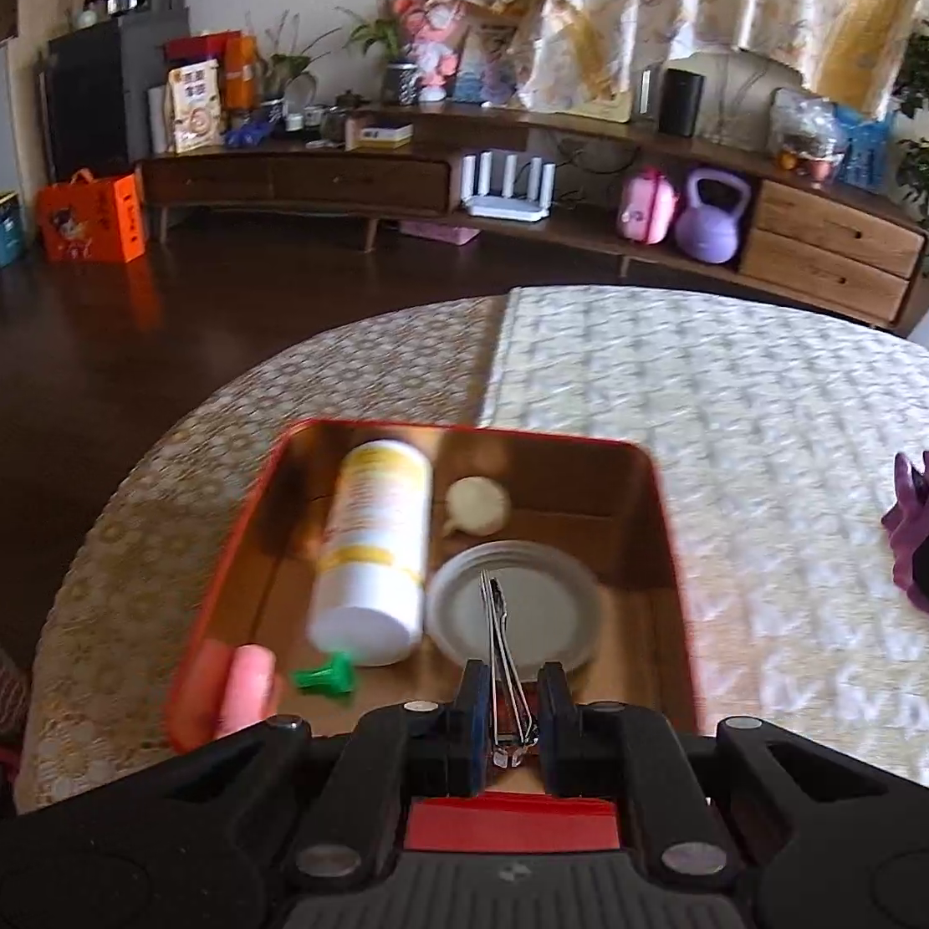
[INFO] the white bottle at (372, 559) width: 46 mm
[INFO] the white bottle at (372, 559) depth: 255 mm
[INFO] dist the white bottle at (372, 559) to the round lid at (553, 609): 81 mm
